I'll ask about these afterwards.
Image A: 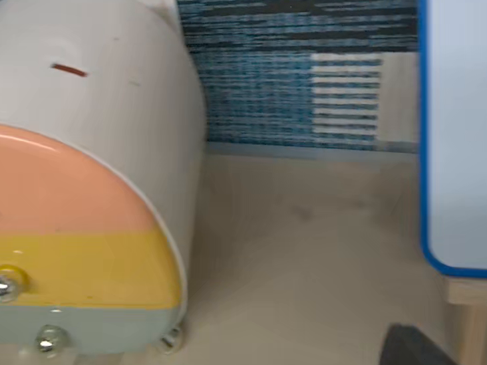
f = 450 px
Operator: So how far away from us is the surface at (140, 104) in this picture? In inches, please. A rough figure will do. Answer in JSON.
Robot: {"result_in": 11}
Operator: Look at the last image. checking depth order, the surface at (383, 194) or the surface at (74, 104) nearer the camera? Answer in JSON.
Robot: {"result": "surface at (74, 104)"}
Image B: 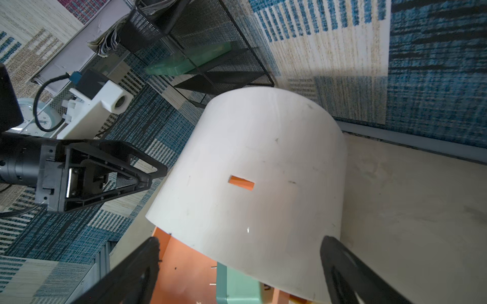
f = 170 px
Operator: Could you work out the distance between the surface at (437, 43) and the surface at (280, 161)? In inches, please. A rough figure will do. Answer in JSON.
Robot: {"result_in": 10}
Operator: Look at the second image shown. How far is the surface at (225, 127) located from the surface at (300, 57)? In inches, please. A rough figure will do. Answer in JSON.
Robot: {"result_in": 10}
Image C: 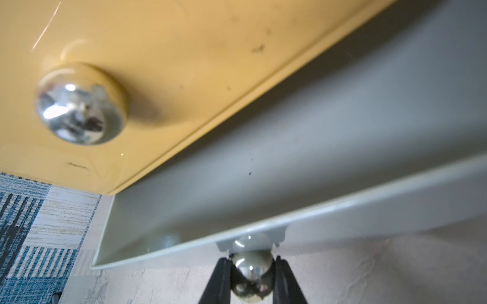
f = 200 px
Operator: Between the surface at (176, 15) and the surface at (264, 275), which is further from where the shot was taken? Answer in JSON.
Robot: {"result": "surface at (264, 275)"}
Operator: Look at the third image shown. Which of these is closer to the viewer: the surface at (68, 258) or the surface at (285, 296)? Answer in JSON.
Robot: {"result": "surface at (285, 296)"}
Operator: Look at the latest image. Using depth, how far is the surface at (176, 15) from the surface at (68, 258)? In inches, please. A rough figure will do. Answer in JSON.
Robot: {"result_in": 30}
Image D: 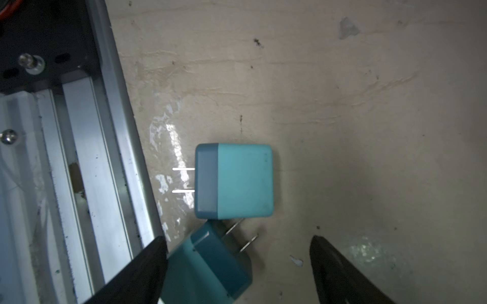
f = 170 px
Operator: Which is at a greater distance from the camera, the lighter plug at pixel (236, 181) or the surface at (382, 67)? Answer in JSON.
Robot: {"result": "surface at (382, 67)"}
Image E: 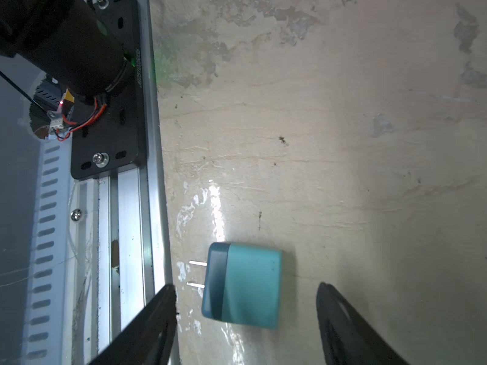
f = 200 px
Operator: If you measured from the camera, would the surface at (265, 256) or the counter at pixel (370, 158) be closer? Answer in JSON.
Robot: {"result": "surface at (265, 256)"}
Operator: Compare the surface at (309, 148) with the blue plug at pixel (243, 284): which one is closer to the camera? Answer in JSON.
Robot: {"result": "blue plug at pixel (243, 284)"}
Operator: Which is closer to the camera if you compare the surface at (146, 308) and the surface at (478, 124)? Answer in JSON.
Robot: {"result": "surface at (146, 308)"}
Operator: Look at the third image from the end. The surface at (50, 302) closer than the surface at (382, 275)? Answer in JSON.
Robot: {"result": false}
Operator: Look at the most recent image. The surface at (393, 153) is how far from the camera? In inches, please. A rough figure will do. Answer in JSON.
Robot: {"result_in": 6}
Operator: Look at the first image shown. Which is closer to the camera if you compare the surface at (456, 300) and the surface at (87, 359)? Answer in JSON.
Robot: {"result": "surface at (456, 300)"}
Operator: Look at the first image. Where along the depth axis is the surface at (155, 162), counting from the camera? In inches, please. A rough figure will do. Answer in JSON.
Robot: {"result_in": 11}
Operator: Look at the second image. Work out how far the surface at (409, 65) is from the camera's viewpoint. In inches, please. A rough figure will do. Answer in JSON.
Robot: {"result_in": 10}
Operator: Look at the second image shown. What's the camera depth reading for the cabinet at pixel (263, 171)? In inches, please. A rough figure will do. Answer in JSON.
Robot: {"result_in": 6}
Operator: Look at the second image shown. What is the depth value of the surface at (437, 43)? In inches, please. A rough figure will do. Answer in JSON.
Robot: {"result_in": 8}
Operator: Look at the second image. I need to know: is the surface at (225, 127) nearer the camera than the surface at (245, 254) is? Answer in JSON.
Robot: {"result": false}
